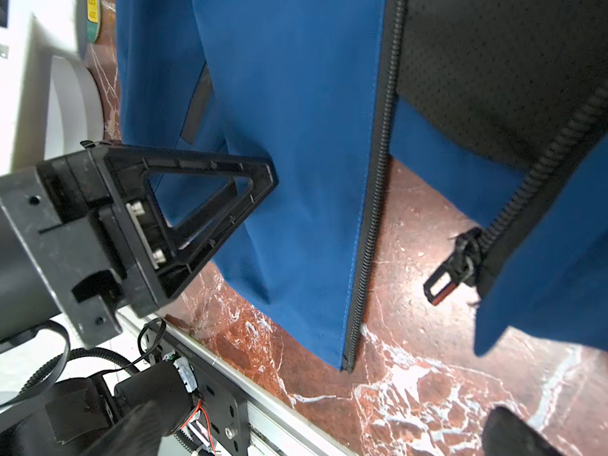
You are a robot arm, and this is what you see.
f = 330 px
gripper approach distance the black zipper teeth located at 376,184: 8.2 cm
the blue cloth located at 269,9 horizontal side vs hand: Left
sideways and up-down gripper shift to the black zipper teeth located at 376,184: Right by 2.9 cm, then up by 3.8 cm
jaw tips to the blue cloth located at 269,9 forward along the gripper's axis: 11.2 cm
